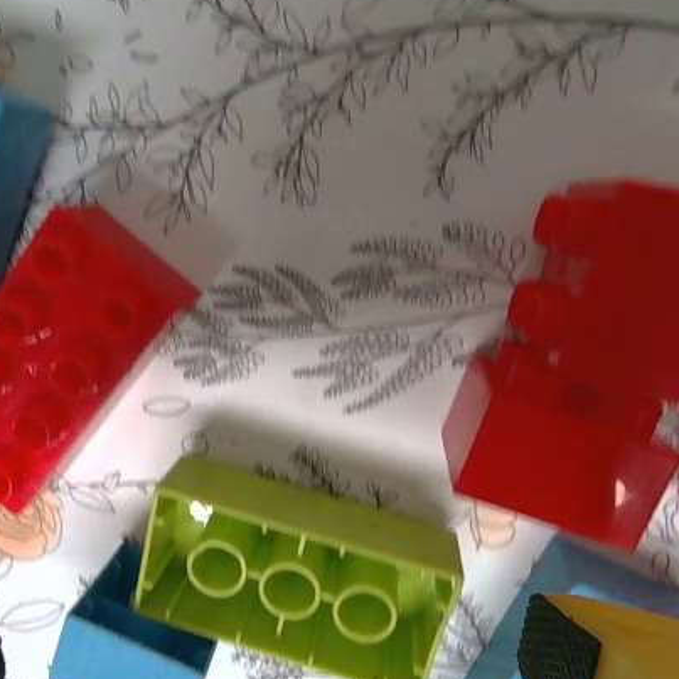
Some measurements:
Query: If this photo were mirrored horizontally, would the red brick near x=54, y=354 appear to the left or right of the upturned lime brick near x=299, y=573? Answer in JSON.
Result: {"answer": "right"}
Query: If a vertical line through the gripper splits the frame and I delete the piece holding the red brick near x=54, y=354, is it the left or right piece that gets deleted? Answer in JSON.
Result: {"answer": "left"}
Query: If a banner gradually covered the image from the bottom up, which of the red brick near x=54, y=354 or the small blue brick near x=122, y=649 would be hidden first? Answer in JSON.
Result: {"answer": "the small blue brick"}
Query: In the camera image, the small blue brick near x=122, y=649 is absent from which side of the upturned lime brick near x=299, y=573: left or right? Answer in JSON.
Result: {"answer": "right"}
